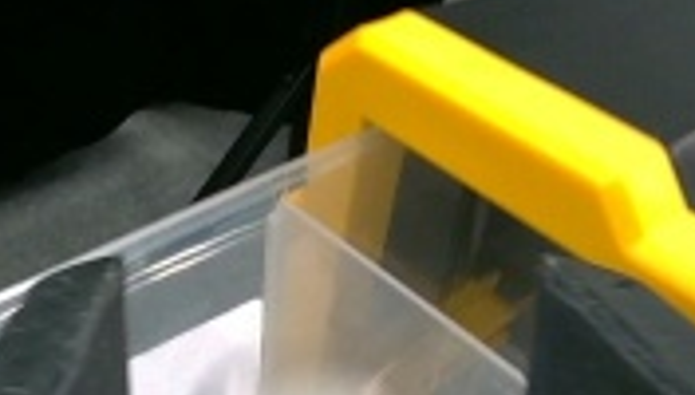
Question: Estimate how far from the lens pixel (x=29, y=262) is. (in cm) Roughly is fine. Use a full sentence.
Answer: From the viewpoint of this photo, pixel (x=29, y=262) is 149 centimetres away.

Question: what's the real distance pixel (x=108, y=80) to pixel (x=29, y=262)
(in cm) Roughly is fine. Use a full sentence.
Answer: From pixel (x=108, y=80) to pixel (x=29, y=262) it is 35 centimetres.

Question: How far is pixel (x=539, y=199) to pixel (x=144, y=144)? (in cm) Roughly is fine. Use a full sentence.
Answer: The segment joining pixel (x=539, y=199) and pixel (x=144, y=144) has a length of 174 centimetres.

Question: Which sits in front relative to the camera, pixel (x=92, y=25) or pixel (x=282, y=353)? Use a full sentence.
Answer: When pixel (x=92, y=25) and pixel (x=282, y=353) are compared by distance to the camera, the closer is pixel (x=282, y=353).

Question: Estimate depth: pixel (x=215, y=33). (in cm) Roughly is fine. Use a full sentence.
Answer: In camera coordinates, pixel (x=215, y=33) has a depth of 158 centimetres.

Question: Depth to pixel (x=108, y=80), please. (in cm) Roughly is fine. Use a full sentence.
Answer: Seen from the camera, pixel (x=108, y=80) lies at a depth of 147 centimetres.

Question: Distance, pixel (x=92, y=25) to pixel (x=215, y=33)? (in cm) Roughly is fine. Use a full sentence.
Answer: Pixel (x=215, y=33) lies at a distance from pixel (x=92, y=25) of about 25 centimetres.

Question: For this image, determine the depth of pixel (x=539, y=199). (in cm) Roughly is fine. Use a full sentence.
Answer: In this image, the depth of pixel (x=539, y=199) is roughly 15 centimetres.

